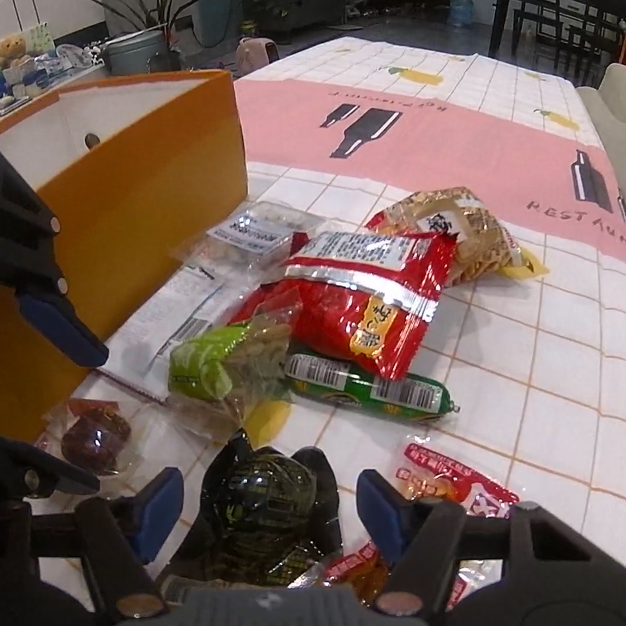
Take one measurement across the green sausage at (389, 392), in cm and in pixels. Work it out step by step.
Real span ≈ 8.7 cm
Edges: (283, 370), (455, 406)
Apparent span = √((455 − 283)² + (406 − 370)²) = 176 px
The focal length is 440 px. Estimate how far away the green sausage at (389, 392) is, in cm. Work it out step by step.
Distance from the camera = focal length × real span ÷ apparent span = 440 × 8.7 ÷ 176 = 21.7 cm
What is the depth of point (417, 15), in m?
3.423
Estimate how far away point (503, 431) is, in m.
0.206
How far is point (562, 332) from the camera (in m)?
0.240
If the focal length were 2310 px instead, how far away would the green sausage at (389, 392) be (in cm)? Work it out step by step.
Distance from the camera = focal length × real span ÷ apparent span = 2310 × 8.7 ÷ 176 = 114.2 cm
